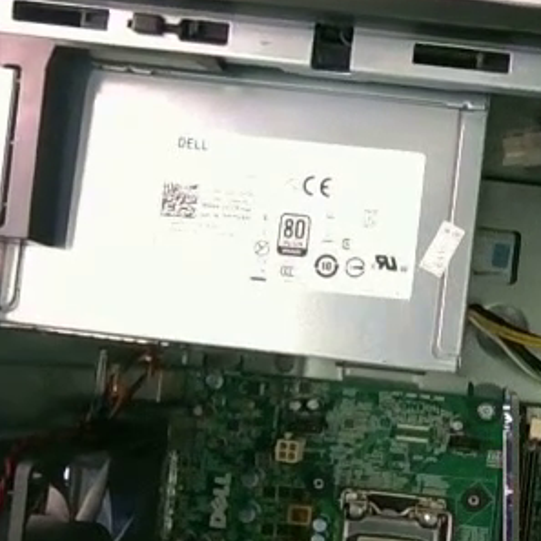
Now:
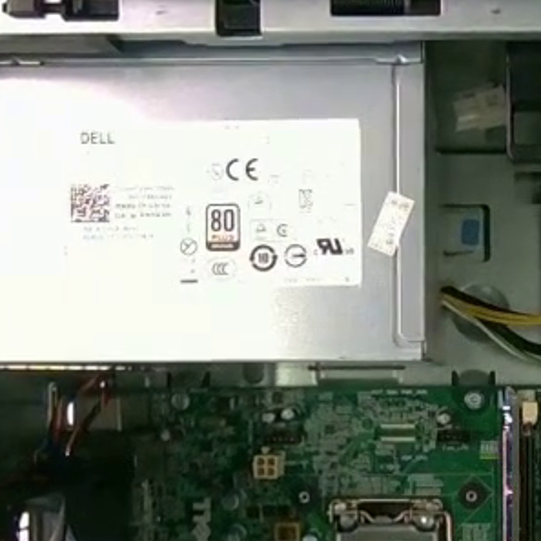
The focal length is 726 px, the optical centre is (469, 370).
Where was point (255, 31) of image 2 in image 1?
[345, 68]
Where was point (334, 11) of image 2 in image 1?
[415, 59]
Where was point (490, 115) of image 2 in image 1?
[535, 155]
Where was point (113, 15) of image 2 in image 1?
[223, 40]
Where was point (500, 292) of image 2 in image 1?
[522, 314]
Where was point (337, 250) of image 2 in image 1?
[393, 267]
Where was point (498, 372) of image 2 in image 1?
[511, 388]
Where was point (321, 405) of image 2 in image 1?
[344, 399]
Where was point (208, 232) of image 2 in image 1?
[280, 237]
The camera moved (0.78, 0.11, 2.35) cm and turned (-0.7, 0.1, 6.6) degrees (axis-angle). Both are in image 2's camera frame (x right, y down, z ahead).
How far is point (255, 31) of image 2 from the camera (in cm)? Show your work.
In image 1: (345, 68)
Lens distortion: small
Corrected for the turn = (345, 68) rotated by (0.7, -0.1, -6.6) degrees = (308, 74)
Parallax in x = 308 - 255 = 53 px
Pixels from centre = 308 - 469 = -161 px
Depth = (focal length · move right - pixels from centre · move ahead) / parallax = (726 · 0.78 - (-161) · 2.35) / 53 = (566.28 - (-378.35)) / 53 = 944.63 / 53 = 17.8 cm
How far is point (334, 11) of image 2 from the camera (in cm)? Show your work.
In image 1: (415, 59)
Lens distortion: small
Corrected for the turn = (415, 59) rotated by (0.7, -0.1, -6.6) degrees = (377, 57)
Parallax in y = 57 - 11 = 46 px
Pixels from centre = 57 - 370 = -313 px
Depth = (focal length · move down - pixels from centre · move ahead) / parallax = (726 · 0.11 - (-313) · 2.35) / 46 = (79.86 - (-735.55)) / 46 = 815.41 / 46 = 17.7 cm
